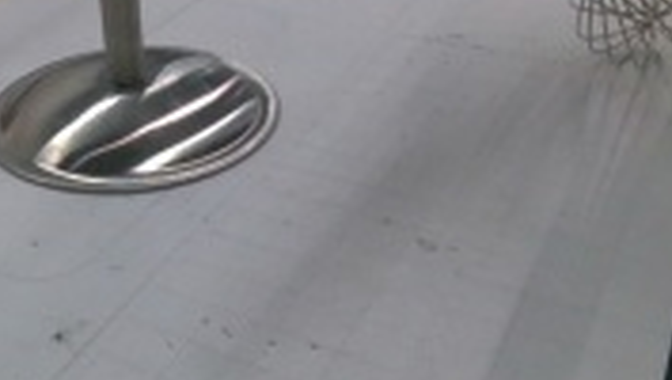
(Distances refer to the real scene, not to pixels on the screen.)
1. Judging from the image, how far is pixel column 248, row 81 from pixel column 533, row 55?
16.0 centimetres or so.
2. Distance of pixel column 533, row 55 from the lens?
The camera is 48.9 centimetres from pixel column 533, row 55.
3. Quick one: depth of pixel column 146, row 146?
Pixel column 146, row 146 sits about 37.8 centimetres away.
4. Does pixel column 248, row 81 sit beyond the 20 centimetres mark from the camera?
Yes.
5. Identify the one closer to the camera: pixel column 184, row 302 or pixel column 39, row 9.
Pixel column 184, row 302 is closest.
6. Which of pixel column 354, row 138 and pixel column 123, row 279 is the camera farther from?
I'd go with pixel column 354, row 138.
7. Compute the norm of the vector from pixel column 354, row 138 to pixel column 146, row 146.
That's roughly 9.9 centimetres.
